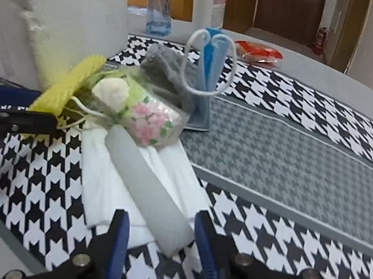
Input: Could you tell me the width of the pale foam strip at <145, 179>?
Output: 21 mm.
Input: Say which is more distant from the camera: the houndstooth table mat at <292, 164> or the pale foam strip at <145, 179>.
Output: The houndstooth table mat.
